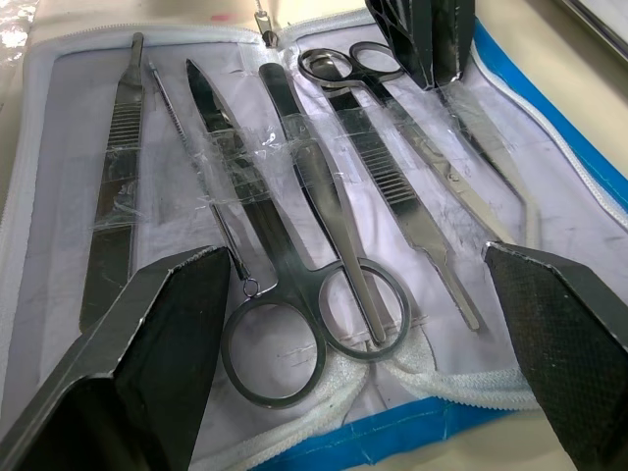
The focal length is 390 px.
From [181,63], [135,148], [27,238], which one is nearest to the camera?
[27,238]

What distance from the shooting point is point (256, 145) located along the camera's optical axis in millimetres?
126

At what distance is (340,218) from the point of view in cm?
11.1

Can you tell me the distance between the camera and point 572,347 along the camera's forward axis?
0.066 meters

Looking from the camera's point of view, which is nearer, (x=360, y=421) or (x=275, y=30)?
(x=360, y=421)

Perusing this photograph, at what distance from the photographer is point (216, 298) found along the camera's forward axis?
0.094 metres

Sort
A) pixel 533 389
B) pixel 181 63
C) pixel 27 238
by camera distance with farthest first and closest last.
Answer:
pixel 181 63 → pixel 27 238 → pixel 533 389

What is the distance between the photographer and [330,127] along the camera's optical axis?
0.132 metres

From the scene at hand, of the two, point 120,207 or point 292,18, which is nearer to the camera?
point 120,207

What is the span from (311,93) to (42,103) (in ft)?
0.312

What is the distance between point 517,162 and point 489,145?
0.035ft

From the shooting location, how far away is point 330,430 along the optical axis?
0.083m

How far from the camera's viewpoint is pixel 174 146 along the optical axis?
0.411 ft

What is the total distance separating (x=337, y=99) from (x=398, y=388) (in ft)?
0.327

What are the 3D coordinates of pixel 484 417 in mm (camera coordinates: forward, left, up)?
(84, -38, -41)

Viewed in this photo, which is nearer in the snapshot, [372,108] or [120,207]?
[120,207]

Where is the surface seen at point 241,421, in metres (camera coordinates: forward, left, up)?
(0.085, 0.015, -0.042)

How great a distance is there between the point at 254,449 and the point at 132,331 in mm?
41

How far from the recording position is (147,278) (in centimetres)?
7.3

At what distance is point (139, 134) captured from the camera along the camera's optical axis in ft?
0.418

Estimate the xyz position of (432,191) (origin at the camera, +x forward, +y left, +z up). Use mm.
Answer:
(117, -36, 12)

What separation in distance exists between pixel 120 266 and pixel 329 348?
5.8cm

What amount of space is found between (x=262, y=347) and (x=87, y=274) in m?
0.049
